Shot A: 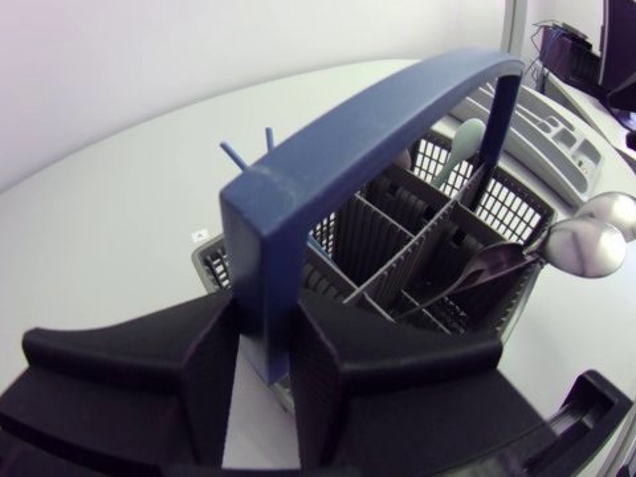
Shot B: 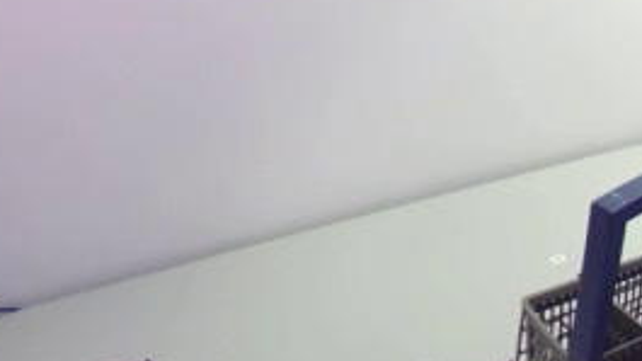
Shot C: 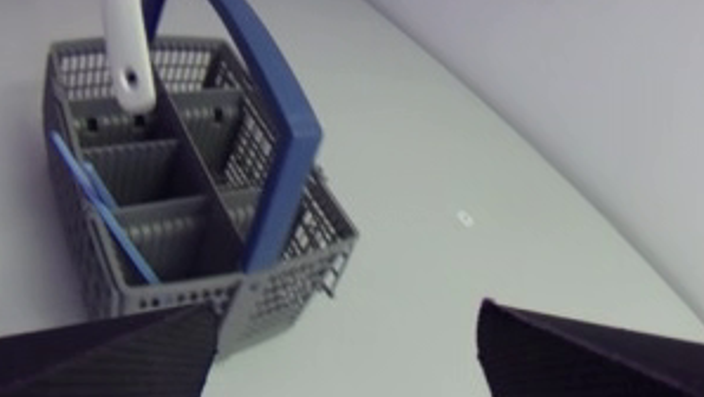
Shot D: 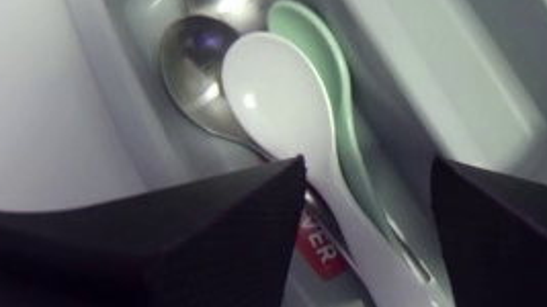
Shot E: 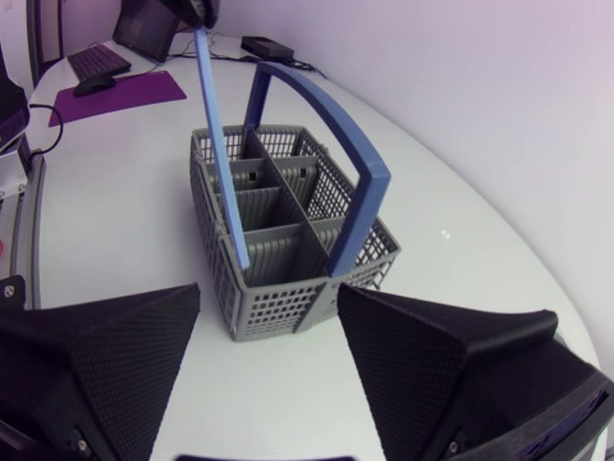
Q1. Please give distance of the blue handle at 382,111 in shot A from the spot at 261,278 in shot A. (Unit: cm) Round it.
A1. 5

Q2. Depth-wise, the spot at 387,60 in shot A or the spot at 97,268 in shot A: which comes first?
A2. spot at 97,268 in shot A

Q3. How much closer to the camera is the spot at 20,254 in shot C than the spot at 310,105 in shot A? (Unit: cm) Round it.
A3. 17

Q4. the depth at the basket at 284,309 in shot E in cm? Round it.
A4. 24

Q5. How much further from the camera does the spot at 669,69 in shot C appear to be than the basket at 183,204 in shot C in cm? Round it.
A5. 33

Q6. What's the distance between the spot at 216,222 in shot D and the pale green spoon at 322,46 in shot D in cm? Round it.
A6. 7

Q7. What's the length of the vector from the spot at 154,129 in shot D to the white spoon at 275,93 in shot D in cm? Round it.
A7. 4

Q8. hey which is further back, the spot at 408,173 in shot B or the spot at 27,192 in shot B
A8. spot at 408,173 in shot B

